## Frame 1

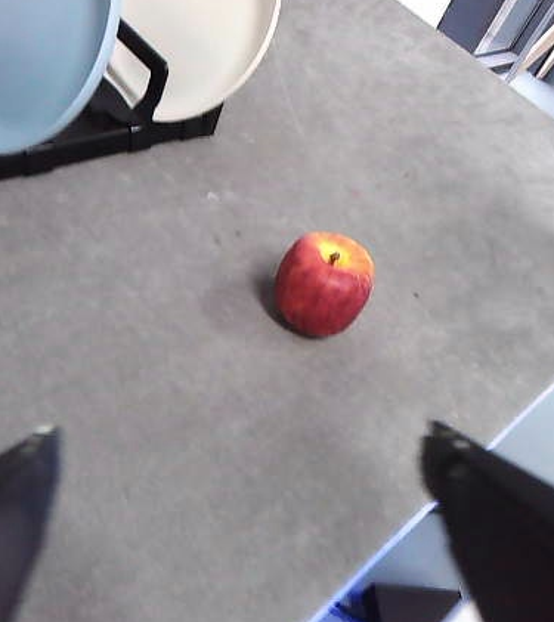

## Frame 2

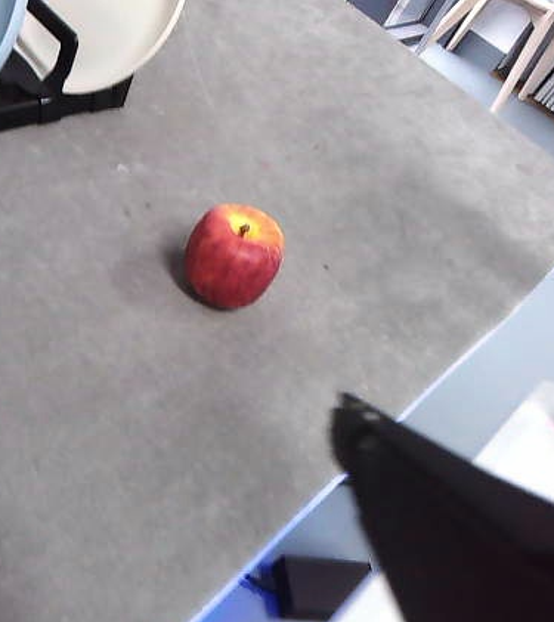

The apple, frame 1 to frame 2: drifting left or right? left
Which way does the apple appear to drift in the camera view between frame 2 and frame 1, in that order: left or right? right
